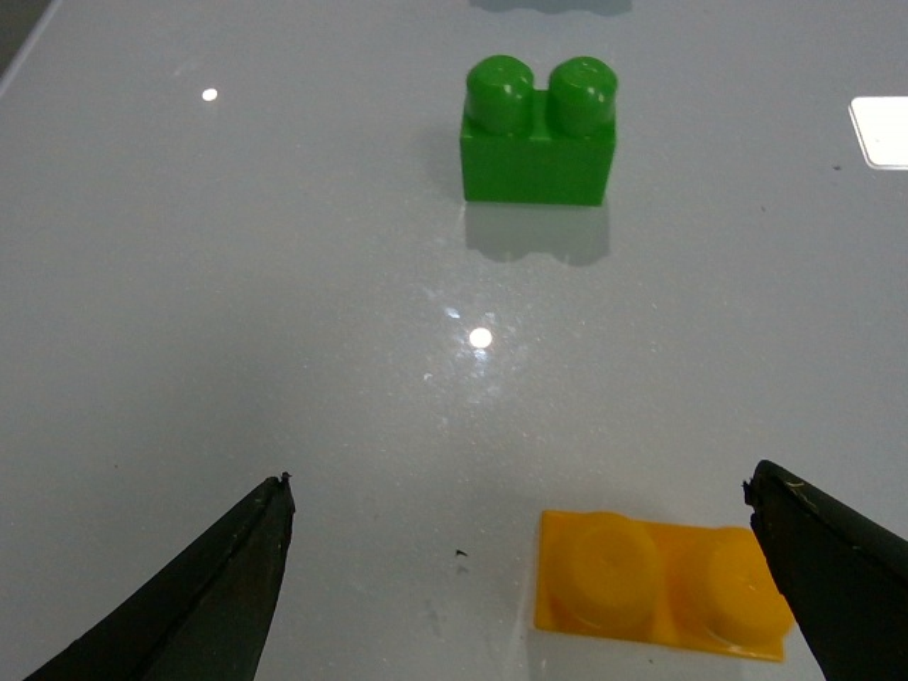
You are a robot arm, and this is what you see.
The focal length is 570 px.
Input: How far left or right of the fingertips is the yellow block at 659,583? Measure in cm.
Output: right: 4.2cm
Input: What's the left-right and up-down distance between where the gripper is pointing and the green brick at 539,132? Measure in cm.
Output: right: 2.5cm and up: 3.2cm
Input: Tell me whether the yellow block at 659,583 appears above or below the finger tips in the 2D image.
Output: below
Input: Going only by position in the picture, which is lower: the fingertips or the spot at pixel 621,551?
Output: the spot at pixel 621,551
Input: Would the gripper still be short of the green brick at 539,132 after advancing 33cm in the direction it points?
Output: no
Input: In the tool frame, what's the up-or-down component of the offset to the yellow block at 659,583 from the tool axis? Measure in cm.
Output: down: 5.2cm
